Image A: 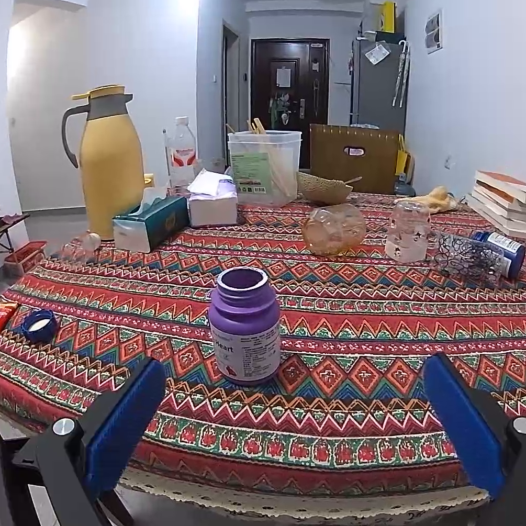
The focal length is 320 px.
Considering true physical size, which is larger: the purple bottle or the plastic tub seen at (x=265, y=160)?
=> The plastic tub.
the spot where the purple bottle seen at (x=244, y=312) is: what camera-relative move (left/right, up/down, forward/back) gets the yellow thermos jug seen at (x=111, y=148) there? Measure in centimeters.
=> 30.5cm to the right; 26.0cm down; 26.1cm back.
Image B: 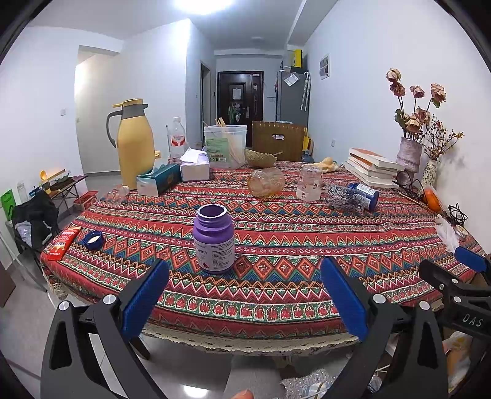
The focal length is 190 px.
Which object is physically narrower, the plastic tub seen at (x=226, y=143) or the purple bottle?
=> The purple bottle.
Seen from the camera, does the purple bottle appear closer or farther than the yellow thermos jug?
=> Closer.
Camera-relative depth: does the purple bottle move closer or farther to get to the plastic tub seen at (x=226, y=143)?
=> Farther.
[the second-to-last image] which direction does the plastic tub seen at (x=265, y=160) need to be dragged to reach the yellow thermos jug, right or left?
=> Left.
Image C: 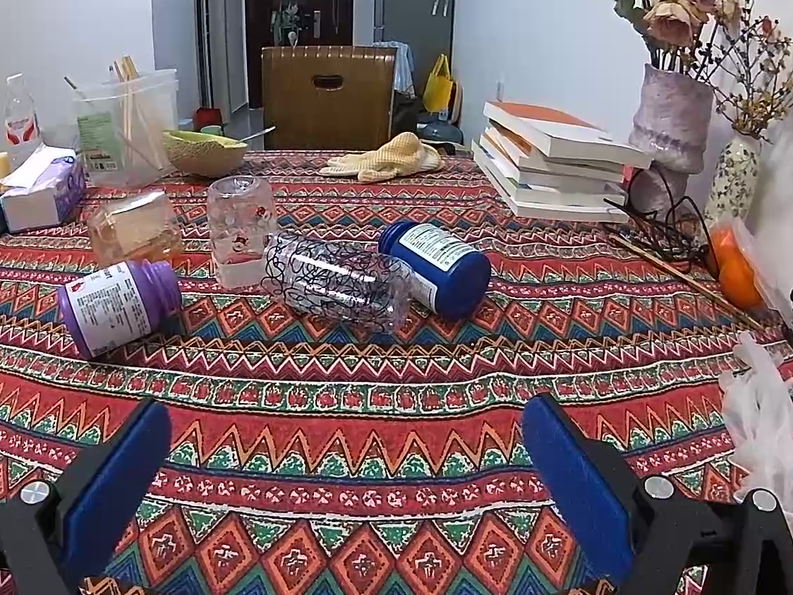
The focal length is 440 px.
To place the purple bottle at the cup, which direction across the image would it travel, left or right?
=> Right.
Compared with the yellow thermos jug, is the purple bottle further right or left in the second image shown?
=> Right.
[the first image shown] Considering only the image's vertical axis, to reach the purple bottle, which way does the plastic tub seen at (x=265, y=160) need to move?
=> Down.
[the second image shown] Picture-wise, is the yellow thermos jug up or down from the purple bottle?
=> Up.
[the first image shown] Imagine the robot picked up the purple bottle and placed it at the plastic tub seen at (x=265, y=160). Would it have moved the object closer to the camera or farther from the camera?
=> Farther.
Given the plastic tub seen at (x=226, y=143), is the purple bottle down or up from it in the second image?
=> Down.
